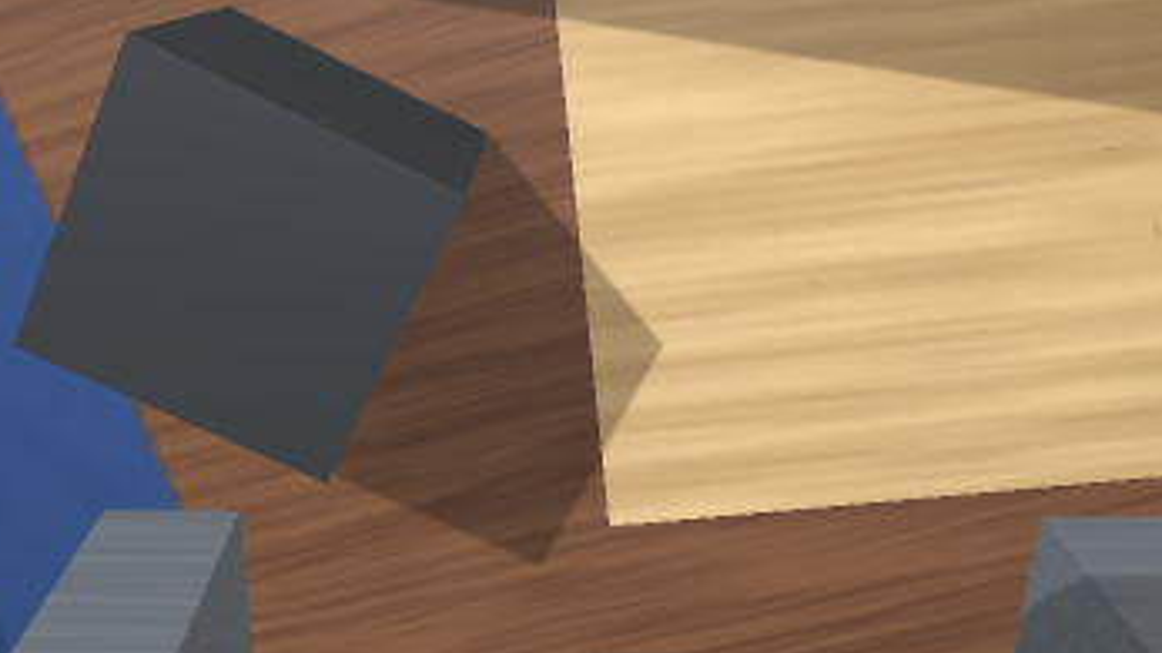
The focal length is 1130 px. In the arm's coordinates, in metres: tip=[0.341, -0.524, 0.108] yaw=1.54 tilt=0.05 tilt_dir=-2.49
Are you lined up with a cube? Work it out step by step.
Cube: pixel (246, 236)
Going straight down, the gripper lands at: (606, 345)
Gap right in the picture: about -0.038 m
Gap up in the picture: about 0.023 m
Picture right, in the arm's axes = (cos(yaw), sin(yaw)) = (cos(1.54), sin(1.54)) = (0.031, 1.000)
Picture up, in the arm's axes = (-sin(yaw), cos(yaw)) = (-1.000, 0.031)
Move = gap right * picture right + gap up * picture up = -0.038 * (0.031, 1.000) + 0.023 * (-1.000, 0.031) = (-0.024, -0.037) m
New position = tip + move = (0.341, -0.524) + (-0.024, -0.037) = (0.317, -0.561) m
Length of the move = sqrt((-0.024)^2 + (-0.037)^2) = 0.044 m
Lined up (within 0.02 m)? 0.044 >= 0.02, so no
